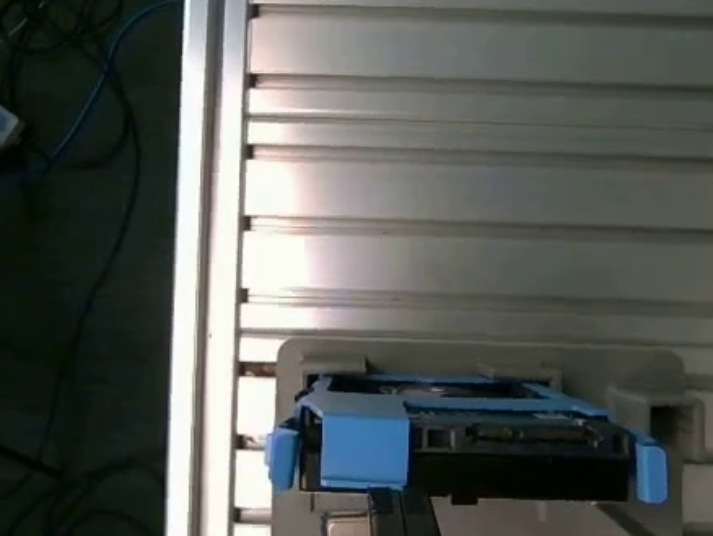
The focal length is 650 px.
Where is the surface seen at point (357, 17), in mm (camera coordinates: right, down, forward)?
(0, -141, 361)

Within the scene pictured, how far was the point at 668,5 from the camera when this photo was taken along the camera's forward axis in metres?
0.359

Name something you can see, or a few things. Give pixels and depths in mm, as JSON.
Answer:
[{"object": "grey holder", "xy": [487, 360], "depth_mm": 343}, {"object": "disk", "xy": [463, 434], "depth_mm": 196}]

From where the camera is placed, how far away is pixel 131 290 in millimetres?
1183

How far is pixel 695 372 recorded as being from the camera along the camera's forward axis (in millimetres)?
349

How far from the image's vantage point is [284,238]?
356 millimetres

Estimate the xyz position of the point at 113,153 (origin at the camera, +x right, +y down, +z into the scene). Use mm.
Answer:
(-453, -212, 1197)

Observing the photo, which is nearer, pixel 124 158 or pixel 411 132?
pixel 411 132

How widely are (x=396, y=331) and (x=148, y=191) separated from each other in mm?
950

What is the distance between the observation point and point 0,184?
1.194 metres

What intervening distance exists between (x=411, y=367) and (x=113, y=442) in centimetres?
99.2

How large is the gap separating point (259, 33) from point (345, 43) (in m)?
0.049

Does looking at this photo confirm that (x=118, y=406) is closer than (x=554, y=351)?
No

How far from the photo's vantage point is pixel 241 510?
0.352m

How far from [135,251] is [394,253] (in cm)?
93.6

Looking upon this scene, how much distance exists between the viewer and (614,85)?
35.8cm

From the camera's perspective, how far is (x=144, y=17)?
1.209 metres

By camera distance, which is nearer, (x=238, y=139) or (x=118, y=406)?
(x=238, y=139)
